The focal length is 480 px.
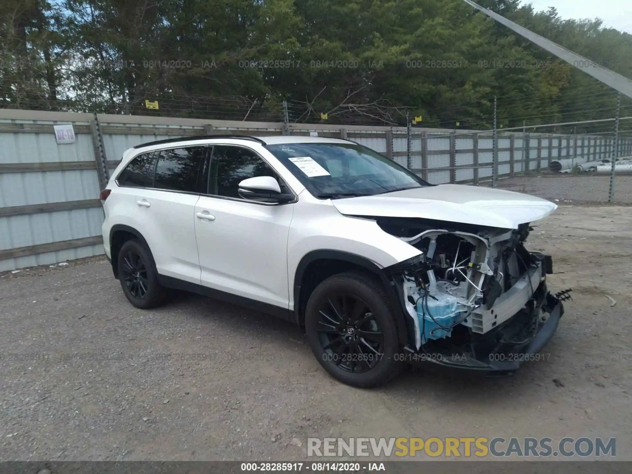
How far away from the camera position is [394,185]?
4.19 m

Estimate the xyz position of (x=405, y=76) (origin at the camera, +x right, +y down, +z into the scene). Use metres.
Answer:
(3.87, -6.95, 20.86)

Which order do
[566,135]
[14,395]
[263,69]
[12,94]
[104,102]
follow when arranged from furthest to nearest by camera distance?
[566,135] → [263,69] → [104,102] → [12,94] → [14,395]

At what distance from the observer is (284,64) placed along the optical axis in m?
15.9

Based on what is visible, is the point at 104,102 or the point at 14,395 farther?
the point at 104,102

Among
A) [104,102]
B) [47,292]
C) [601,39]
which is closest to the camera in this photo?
[47,292]

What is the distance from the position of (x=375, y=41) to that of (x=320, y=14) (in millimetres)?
2368

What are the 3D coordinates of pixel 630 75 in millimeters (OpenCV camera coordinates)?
(9552, -4914, 14633)

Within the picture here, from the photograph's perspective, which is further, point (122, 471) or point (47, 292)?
point (47, 292)

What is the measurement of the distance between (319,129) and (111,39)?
550cm

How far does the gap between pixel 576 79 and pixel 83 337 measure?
24.8 metres

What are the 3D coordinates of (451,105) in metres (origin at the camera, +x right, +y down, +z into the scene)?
(6.49, -6.32, 23.14)

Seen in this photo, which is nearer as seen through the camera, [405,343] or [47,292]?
[405,343]

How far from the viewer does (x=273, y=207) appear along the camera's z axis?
12.4 feet

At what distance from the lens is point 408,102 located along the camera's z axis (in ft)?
70.9

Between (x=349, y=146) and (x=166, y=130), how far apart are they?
496cm

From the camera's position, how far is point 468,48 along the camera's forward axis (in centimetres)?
2438

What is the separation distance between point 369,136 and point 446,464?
11161mm

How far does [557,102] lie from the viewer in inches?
1039

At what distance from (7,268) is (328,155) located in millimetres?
5482

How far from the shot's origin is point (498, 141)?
18.4 meters

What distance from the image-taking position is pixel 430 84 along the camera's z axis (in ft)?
71.6

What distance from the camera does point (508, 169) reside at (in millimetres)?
18922
